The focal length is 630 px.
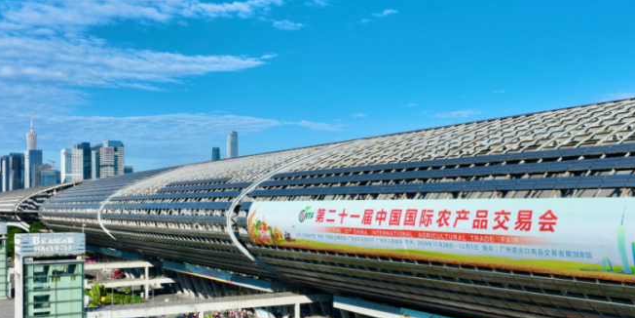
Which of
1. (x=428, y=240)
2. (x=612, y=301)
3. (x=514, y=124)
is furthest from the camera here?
(x=514, y=124)

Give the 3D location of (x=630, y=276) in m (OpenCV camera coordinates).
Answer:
(22.88, 8.60, 46.32)

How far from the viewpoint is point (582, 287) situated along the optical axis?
164 feet

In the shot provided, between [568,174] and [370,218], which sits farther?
[370,218]

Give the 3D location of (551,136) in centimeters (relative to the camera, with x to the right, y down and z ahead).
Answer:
(2294, -221, 6242)

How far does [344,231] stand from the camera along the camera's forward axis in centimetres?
7220

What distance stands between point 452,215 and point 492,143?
489 inches

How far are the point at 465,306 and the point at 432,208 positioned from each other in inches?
446

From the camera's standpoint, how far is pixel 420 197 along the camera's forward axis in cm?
6580

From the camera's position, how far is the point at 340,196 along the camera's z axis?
254ft

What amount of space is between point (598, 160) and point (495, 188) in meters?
9.23

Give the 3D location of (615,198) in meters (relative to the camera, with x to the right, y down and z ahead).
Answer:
(22.41, 3.00, 47.94)

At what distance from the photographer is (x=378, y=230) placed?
67658 mm

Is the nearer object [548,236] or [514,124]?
[548,236]

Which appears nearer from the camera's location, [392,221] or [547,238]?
[547,238]

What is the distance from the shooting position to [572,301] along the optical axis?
170ft

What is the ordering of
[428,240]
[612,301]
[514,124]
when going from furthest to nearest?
[514,124] → [428,240] → [612,301]

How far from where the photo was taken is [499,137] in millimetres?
70634

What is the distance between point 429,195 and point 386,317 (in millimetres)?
20317

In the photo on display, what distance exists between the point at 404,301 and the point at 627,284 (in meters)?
31.1

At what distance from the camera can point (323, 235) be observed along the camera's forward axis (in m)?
75.1

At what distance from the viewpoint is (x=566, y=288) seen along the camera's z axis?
51365 millimetres

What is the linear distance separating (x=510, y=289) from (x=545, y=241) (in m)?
7.66
